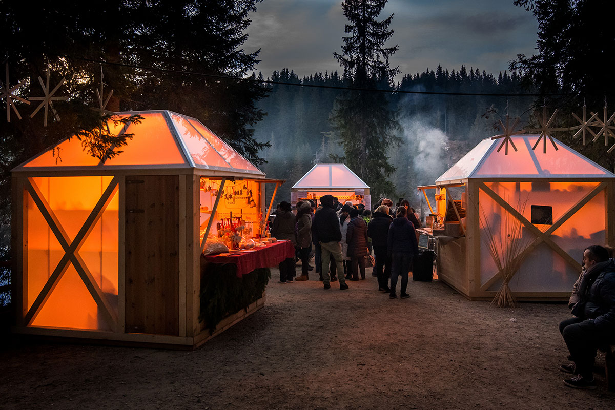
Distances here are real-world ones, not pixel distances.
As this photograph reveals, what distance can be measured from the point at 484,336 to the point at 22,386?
17.4 feet

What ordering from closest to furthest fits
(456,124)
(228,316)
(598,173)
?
(228,316), (598,173), (456,124)

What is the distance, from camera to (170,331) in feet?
17.0

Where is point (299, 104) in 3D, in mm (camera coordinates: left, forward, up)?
(1253, 68500, 15804)

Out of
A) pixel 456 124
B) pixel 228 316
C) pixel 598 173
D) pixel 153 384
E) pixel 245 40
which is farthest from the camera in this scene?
pixel 456 124

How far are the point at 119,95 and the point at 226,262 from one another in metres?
3.18

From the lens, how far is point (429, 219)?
12141 millimetres

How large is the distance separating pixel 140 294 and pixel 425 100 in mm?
72888

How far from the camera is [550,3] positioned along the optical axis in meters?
11.0

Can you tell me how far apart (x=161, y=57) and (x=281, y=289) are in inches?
322

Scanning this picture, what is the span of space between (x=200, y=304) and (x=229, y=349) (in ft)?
2.16

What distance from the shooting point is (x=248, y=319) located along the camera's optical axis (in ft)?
22.2

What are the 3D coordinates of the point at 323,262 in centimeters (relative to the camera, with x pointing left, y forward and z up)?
(-32, 896, -118)

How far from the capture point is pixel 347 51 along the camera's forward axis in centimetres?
2709

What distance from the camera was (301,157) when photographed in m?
58.8

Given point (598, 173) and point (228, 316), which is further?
point (598, 173)

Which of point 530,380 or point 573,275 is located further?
point 573,275

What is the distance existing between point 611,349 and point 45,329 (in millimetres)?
6308

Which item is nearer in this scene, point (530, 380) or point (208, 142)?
point (530, 380)

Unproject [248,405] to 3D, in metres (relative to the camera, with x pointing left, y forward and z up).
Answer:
(0.51, 3.76, -1.73)

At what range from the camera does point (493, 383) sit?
4207mm

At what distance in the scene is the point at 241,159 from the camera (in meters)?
7.05

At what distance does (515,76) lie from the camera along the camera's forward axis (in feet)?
207
